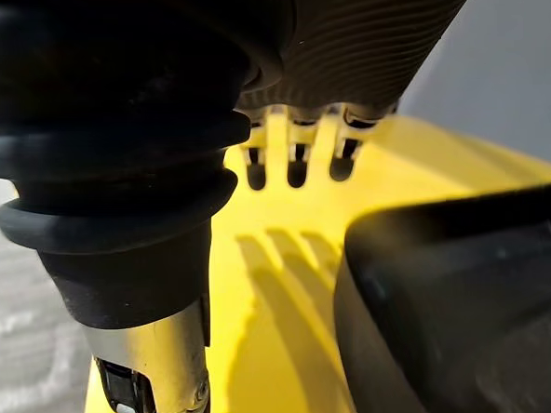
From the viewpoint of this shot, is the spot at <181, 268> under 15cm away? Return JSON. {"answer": true}
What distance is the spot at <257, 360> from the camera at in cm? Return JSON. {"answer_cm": 12.7}
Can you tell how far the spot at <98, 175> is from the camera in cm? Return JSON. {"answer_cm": 4.4}
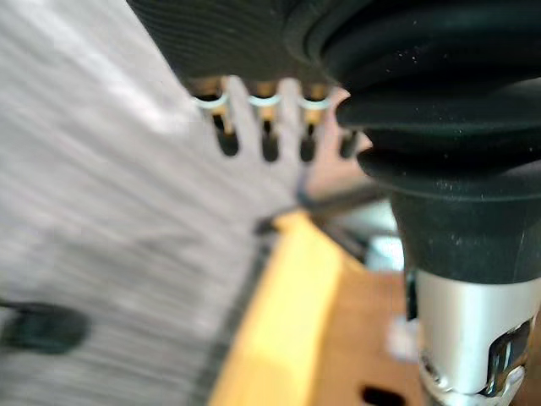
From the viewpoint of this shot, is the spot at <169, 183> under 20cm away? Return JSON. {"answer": false}
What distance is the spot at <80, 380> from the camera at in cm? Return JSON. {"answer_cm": 39.0}
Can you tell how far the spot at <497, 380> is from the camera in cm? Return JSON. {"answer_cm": 7.7}
